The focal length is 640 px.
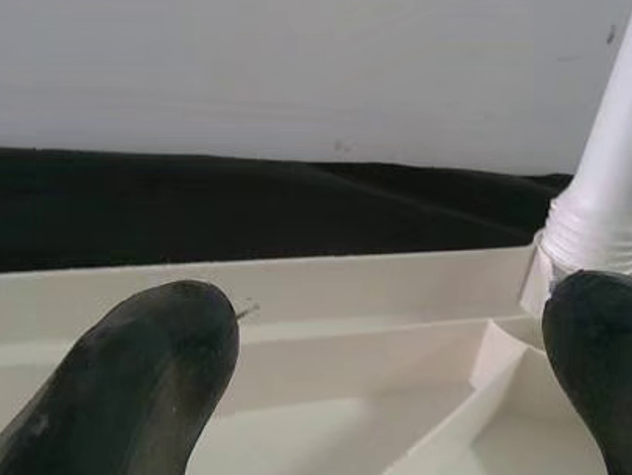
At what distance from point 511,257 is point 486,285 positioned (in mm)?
18

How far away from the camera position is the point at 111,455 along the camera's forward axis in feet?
0.20

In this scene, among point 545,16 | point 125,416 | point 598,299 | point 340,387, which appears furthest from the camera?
point 545,16

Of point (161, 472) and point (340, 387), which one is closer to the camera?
point (161, 472)

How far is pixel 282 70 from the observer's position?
45.8 cm

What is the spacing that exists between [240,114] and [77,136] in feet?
0.39

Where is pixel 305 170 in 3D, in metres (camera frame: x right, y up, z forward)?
(-0.007, 0.046, 0.449)

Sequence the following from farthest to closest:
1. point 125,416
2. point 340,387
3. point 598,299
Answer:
point 340,387
point 598,299
point 125,416

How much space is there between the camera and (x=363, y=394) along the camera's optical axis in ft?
0.83

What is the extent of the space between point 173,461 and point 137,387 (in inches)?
0.58

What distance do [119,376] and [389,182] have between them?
0.40m

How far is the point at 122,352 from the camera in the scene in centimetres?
7.1

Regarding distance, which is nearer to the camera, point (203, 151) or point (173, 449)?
point (173, 449)

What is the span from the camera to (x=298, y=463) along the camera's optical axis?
8.59 inches

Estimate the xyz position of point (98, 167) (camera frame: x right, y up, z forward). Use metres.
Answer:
(-0.143, 0.046, 0.427)

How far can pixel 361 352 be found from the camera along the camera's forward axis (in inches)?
9.81

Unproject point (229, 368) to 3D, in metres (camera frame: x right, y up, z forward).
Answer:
(-0.013, -0.021, 0.099)

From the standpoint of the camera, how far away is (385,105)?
1.544ft

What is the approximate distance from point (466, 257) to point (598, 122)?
83mm

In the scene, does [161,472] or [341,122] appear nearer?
[161,472]

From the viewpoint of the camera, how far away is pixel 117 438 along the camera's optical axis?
2.43 inches

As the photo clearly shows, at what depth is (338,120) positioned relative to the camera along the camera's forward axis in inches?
18.67

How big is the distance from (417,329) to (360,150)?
256 millimetres
